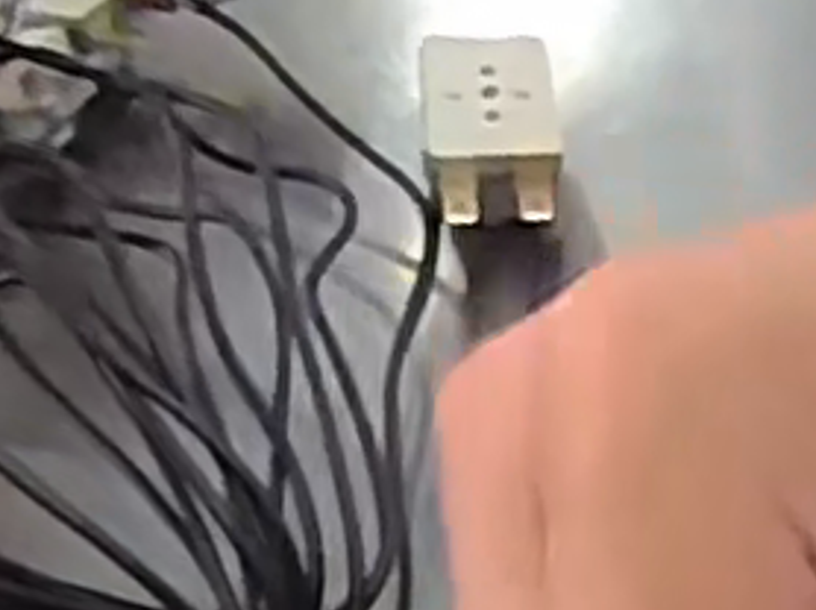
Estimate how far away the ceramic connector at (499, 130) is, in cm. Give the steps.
Edge pixels: (472, 36), (472, 226)
Actual span: about 3.8 cm
Apparent span = 226 - 36 = 190 px
Focal length: about 1790 px
Depth = focal length * actual span / apparent span = 1790 * 3.8 / 190 = 35.8 cm
